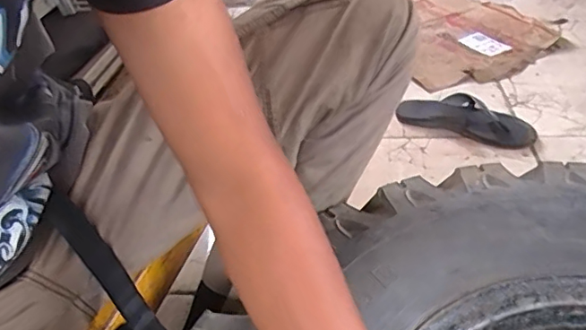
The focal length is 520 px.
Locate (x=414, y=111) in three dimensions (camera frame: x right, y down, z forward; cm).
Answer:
(24.7, -10.9, 106.8)

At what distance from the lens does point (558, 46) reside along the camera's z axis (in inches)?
49.33

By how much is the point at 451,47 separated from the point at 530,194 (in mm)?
807

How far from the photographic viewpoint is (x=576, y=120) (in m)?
1.02

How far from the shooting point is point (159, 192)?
45.6cm

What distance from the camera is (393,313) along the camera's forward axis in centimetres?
47.5

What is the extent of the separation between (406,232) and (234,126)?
26.5cm

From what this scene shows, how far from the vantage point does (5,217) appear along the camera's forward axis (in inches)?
14.29

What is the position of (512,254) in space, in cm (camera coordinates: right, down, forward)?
(21.7, 8.8, 51.8)

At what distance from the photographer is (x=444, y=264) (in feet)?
1.66

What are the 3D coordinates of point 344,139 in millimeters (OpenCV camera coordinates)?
(52, -26, 530)

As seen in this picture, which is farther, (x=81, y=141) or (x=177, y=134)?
(x=81, y=141)

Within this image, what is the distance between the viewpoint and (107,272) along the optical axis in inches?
17.52

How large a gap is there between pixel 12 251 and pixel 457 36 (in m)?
1.21

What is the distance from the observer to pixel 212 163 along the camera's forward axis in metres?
0.34

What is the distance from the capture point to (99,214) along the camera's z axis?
1.452ft

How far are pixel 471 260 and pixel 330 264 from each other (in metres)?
0.21

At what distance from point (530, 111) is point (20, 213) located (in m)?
0.98

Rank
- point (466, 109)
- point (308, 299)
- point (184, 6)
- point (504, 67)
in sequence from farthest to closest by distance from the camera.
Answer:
point (504, 67) > point (466, 109) > point (308, 299) > point (184, 6)

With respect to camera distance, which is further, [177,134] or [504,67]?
[504,67]

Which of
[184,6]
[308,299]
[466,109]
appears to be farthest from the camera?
[466,109]

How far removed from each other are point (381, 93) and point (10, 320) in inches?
14.99

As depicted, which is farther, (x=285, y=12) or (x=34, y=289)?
(x=285, y=12)
